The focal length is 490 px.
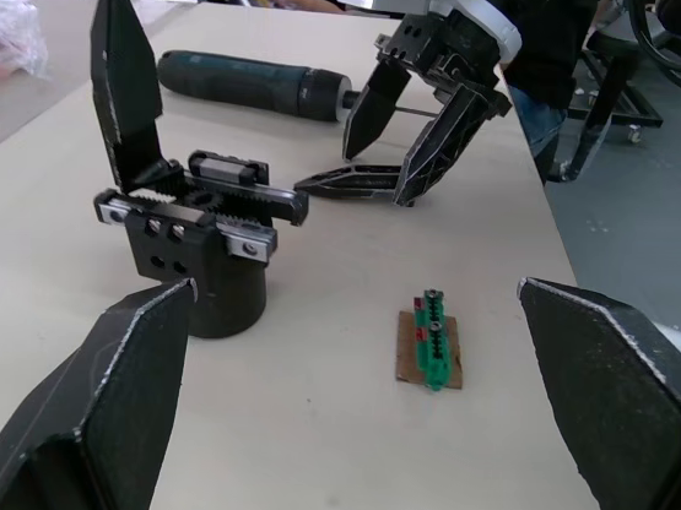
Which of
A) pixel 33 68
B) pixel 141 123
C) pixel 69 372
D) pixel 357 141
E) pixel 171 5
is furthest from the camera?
pixel 171 5

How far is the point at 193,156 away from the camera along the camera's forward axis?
8.34 inches

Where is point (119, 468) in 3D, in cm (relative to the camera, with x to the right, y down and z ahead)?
(-3.0, 2.9, 6.3)

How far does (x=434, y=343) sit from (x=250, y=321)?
8.3 centimetres

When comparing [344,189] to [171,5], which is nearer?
[344,189]

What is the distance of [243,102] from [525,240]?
0.251 metres

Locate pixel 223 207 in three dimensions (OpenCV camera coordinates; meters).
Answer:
(-0.050, -0.020, 0.203)

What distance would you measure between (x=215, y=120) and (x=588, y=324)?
1.172 feet

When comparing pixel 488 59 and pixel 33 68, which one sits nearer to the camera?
pixel 488 59

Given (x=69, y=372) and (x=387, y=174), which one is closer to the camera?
(x=69, y=372)

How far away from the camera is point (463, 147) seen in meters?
0.280

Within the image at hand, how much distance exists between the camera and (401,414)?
0.635 feet

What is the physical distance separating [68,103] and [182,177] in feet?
0.869

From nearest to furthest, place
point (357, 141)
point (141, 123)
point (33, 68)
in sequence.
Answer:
point (141, 123), point (357, 141), point (33, 68)

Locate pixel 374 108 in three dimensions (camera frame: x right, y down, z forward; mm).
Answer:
(23, -98, 325)

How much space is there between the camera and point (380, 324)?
23.0 cm

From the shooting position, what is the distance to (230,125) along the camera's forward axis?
38.0 centimetres

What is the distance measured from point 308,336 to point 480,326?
0.083 metres

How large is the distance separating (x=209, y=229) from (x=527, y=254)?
0.605ft

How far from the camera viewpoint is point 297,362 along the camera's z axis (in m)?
0.210

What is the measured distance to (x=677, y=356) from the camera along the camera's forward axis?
6.7cm

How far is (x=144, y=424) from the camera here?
0.071m

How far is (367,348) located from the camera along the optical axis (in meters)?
0.219
